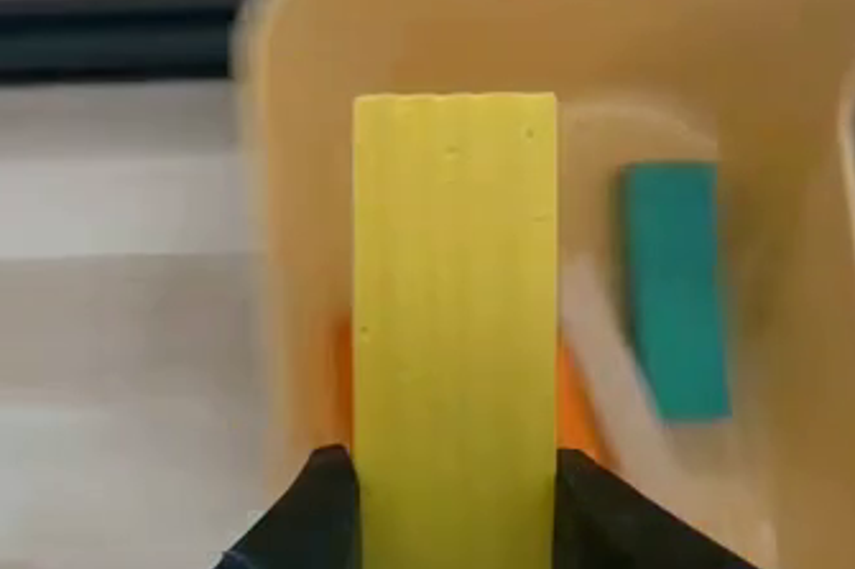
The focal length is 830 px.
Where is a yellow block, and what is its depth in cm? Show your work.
Position in the image: (455, 151)
Edges: (356, 396), (555, 396)
Span in pixels = 555 - 356 = 199 px
Real span ≈ 2.2 cm
Depth = focal length · real span / span in pixels = 830 · 2.2 / 199 = 9.2 cm
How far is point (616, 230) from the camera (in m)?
0.246
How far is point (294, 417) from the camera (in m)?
0.171
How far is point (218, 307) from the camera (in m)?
0.246
